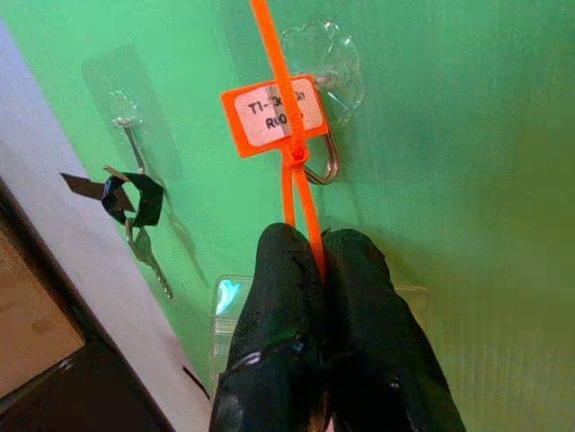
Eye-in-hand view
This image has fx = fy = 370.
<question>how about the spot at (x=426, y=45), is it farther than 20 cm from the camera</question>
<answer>No</answer>
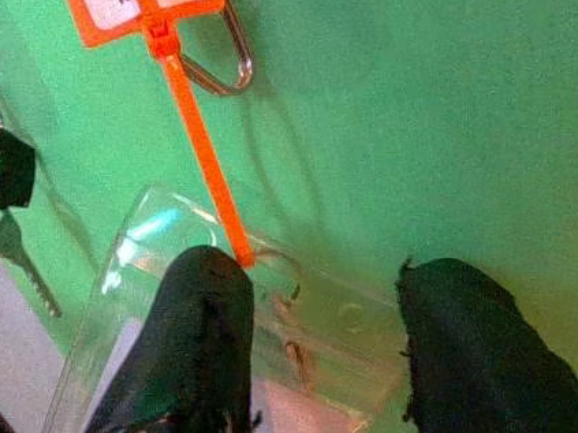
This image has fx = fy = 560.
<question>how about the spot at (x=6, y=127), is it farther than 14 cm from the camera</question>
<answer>Yes</answer>
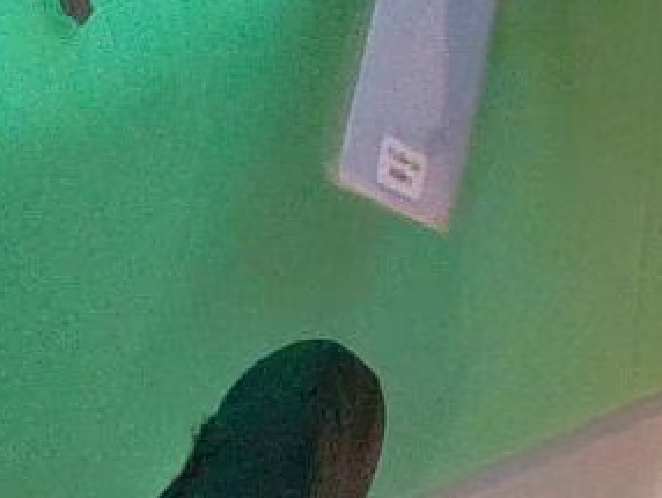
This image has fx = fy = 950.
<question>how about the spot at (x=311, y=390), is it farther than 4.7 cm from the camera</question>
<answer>Yes</answer>
